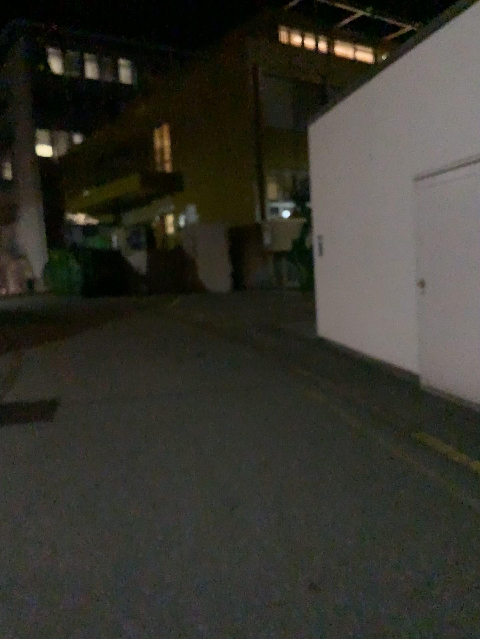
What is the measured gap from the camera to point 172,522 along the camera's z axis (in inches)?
118

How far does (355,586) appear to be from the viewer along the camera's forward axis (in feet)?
7.82

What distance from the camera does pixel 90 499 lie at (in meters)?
3.27

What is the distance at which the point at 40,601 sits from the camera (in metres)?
2.34

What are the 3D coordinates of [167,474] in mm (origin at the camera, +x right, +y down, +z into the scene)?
(-476, 1081, 3621)

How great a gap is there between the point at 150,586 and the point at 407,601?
1.12 m

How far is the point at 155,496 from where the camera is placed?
3295mm

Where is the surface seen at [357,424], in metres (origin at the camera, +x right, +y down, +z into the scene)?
(0.99, 0.94, 4.54)

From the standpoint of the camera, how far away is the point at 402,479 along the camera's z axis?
348cm

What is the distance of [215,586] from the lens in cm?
241

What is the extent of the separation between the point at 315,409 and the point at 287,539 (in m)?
2.26

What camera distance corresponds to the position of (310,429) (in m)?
4.46

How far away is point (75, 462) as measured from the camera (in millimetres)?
3863

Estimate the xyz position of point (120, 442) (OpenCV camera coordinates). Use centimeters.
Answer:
(-93, 101, 424)

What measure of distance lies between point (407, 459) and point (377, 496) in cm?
66
